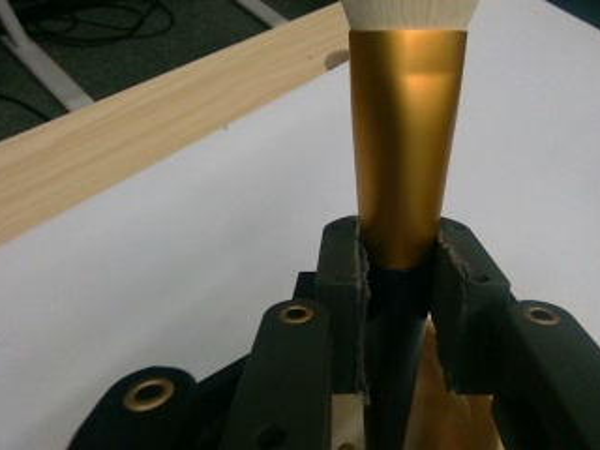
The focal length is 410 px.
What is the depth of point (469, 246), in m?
0.092
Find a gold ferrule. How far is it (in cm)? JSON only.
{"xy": [405, 60], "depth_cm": 7.4}
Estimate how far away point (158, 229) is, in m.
0.225
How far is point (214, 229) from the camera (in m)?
0.230
